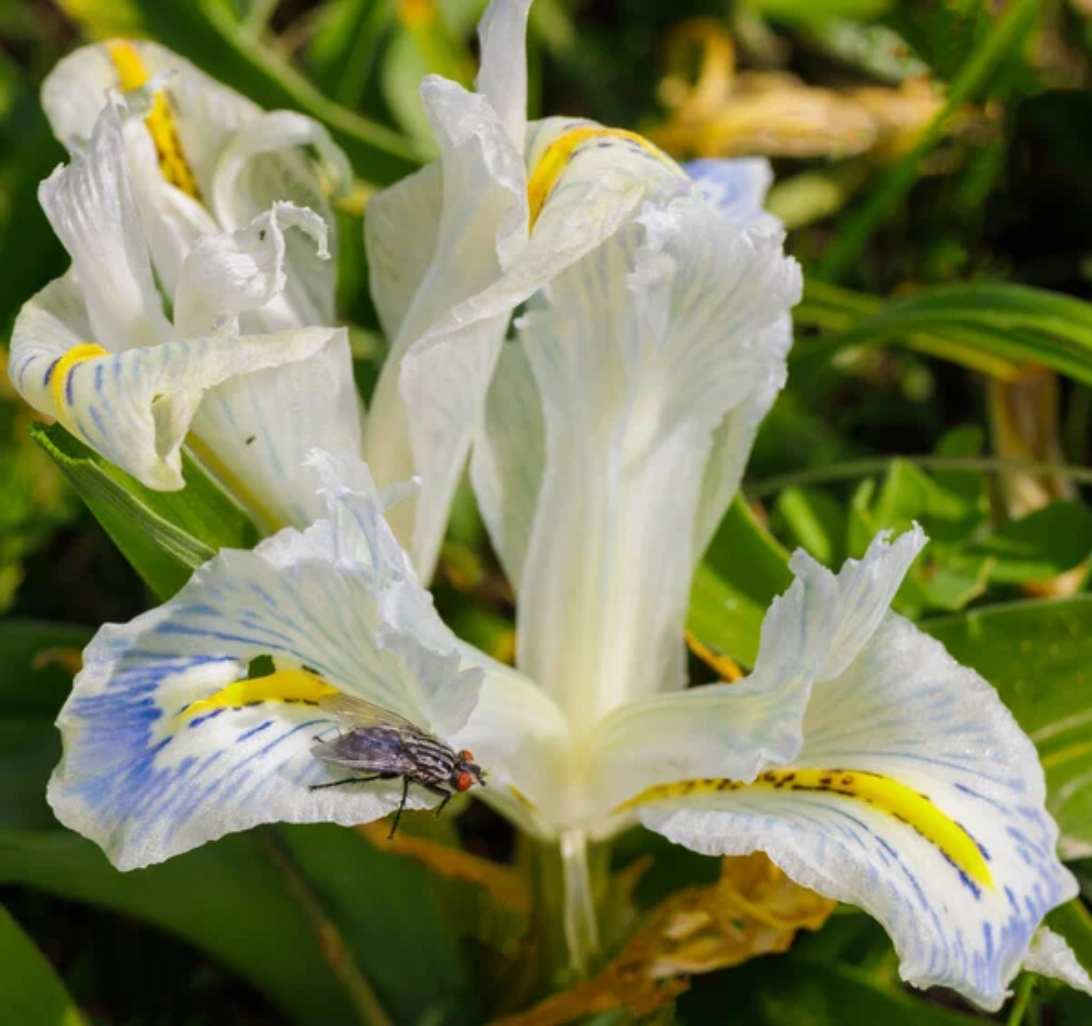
camera to the white iris flower at (210, 268) distance pls Around 0.123m.
Give me the depth of the fly. Around 0.121m.
Looking at this photo, is the spot at (272, 410) or the spot at (1063, 330) farther from where the picture was taken? The spot at (1063, 330).
